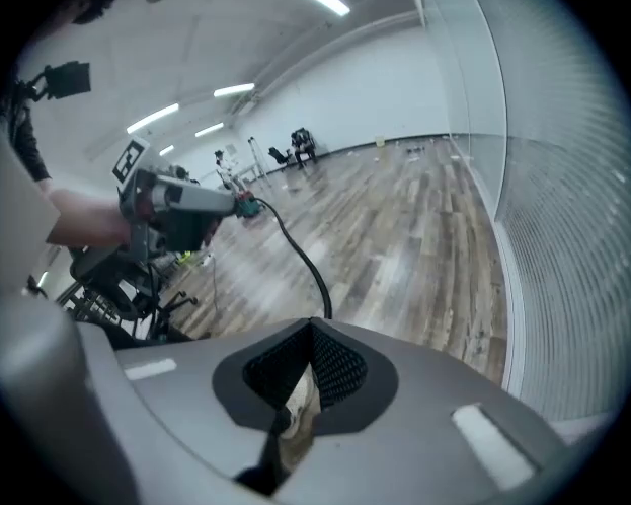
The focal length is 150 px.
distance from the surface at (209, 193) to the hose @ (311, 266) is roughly 0.93 m
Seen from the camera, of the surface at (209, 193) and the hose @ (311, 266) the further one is the hose @ (311, 266).
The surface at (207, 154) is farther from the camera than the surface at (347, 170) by 2.16 m.
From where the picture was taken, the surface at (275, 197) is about 2.88 m away.
